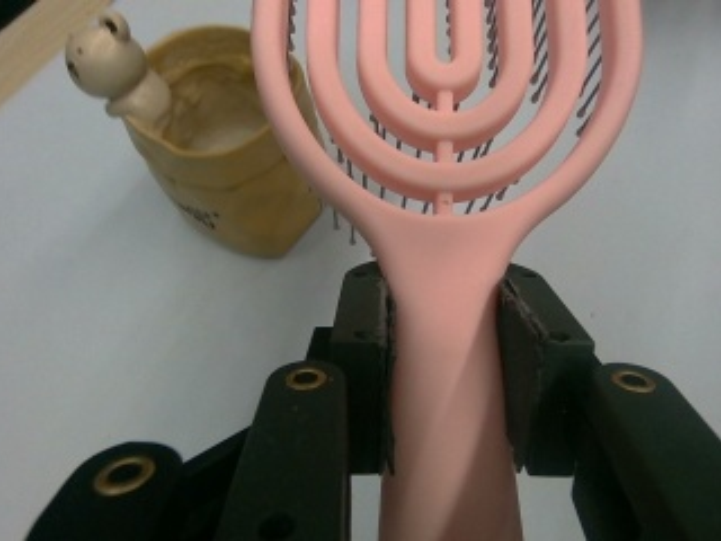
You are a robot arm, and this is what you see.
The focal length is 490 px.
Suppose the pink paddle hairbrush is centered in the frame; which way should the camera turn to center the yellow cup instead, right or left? left
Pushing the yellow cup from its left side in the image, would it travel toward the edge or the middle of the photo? the middle
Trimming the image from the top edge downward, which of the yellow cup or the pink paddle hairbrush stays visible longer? the pink paddle hairbrush
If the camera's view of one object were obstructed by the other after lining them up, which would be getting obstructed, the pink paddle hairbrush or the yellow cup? the yellow cup
